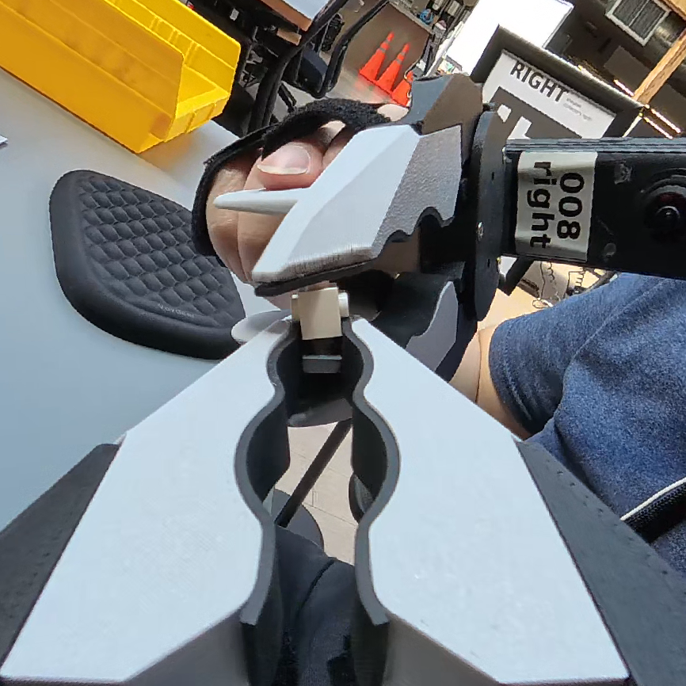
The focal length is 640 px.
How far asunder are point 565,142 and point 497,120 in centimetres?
3.4

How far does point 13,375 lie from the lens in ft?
1.01

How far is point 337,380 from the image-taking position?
132mm

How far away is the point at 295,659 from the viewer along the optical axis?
0.27m

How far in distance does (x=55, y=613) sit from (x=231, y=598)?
1.9 cm

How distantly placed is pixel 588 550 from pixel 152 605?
5.2 cm

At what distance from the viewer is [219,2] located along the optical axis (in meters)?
1.82

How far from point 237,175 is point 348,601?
0.20m

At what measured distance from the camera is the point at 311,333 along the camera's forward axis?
0.13 meters

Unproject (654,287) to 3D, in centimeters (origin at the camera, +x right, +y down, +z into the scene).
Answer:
(15.9, -2.7, 33.1)

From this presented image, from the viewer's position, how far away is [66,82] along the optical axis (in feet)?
1.89

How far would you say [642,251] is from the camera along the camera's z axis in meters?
0.23

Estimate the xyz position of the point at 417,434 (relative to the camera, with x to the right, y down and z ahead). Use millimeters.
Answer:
(11, 14, 97)

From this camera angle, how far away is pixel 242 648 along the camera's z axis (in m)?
0.07
